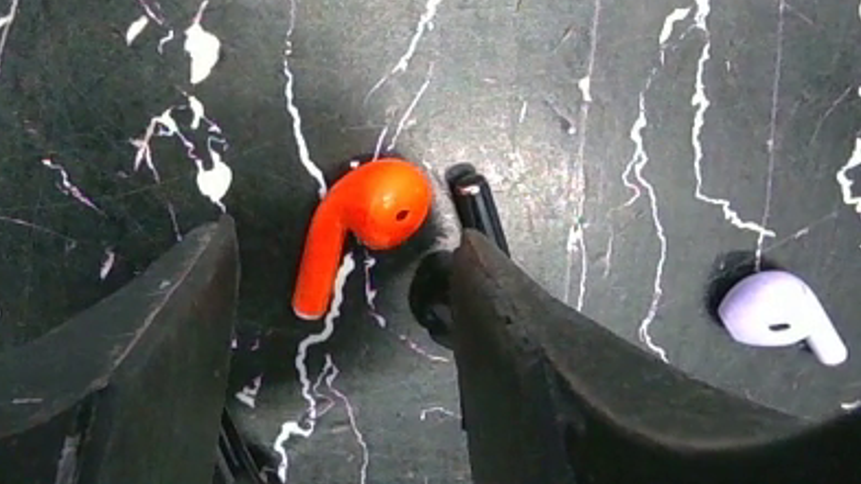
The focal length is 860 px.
**Please estimate the fingertips' distance from the red earbud @ (377, 202). Report lengths in millimetres.**
12 mm

